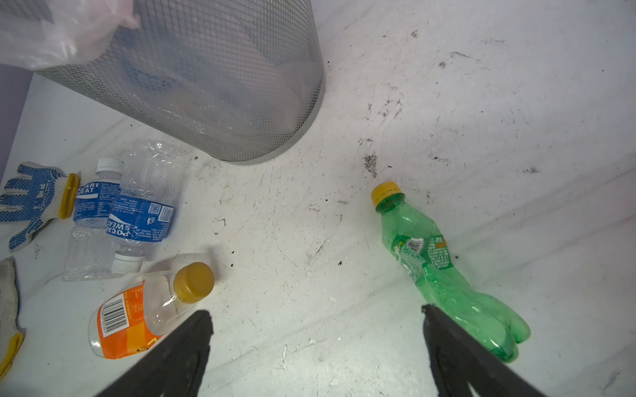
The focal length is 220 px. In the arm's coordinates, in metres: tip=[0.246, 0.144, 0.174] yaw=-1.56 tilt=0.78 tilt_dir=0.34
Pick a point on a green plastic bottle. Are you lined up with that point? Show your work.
Green plastic bottle: at (414, 240)
Spot straight below the gripper: (357, 280)
Offset right in the image ≈ 0.055 m
Offset up in the image ≈ 0.035 m
Image right, in the arm's axes = (cos(yaw), sin(yaw)) = (cos(-1.56), sin(-1.56)) = (0.011, -1.000)
Image up, in the arm's axes = (-sin(yaw), cos(yaw)) = (1.000, 0.011)
Move = offset right × image right + offset up × image up = 0.055 × (0.011, -1.000) + 0.035 × (1.000, 0.011) = (0.036, -0.055) m
Goal = tip + move = (0.246, 0.144) + (0.036, -0.055) = (0.282, 0.089) m
Distance to move = √(0.036² + (-0.055)²) = 0.066 m
Lined up (within 0.02 m)? 0.066 ≥ 0.02, so no
